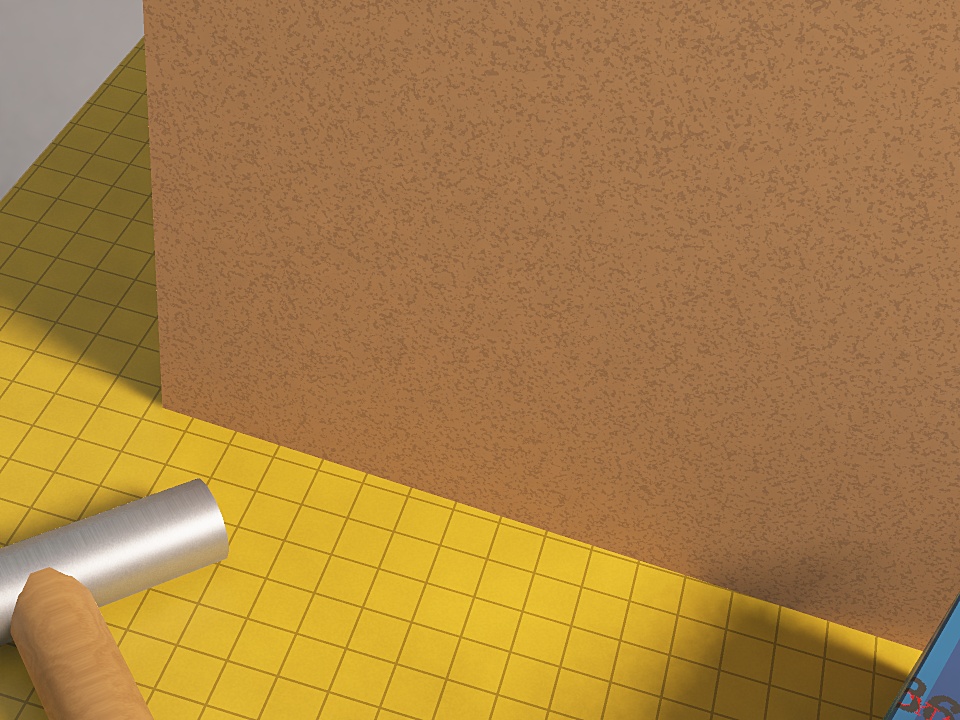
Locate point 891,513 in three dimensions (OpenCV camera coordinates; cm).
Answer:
(12.2, 4.6, 41.8)

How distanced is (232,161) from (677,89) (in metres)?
0.133

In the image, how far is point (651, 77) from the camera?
1.134 feet

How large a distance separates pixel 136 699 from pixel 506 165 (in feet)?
0.578

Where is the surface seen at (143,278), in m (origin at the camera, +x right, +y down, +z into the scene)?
(-0.127, -0.031, 0.532)

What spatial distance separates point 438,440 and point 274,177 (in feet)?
0.344

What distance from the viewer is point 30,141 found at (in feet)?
5.486

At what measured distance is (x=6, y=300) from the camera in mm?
515

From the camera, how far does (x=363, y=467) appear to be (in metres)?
0.476

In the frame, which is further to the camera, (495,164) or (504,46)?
(495,164)

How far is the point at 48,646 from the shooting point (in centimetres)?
38.8

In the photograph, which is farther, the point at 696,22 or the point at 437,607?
the point at 437,607

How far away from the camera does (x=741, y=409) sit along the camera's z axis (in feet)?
1.340

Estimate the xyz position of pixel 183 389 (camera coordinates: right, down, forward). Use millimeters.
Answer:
(-101, 10, 477)

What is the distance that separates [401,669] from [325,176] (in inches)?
5.87

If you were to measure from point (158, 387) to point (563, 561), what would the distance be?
155mm

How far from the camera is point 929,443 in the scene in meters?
0.396

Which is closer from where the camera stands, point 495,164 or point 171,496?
point 495,164

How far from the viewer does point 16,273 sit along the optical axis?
525mm

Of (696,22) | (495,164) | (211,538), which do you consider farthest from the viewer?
(211,538)

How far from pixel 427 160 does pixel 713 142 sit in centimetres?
7.9

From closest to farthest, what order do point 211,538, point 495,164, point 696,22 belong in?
point 696,22
point 495,164
point 211,538

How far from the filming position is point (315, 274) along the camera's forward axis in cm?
42.3
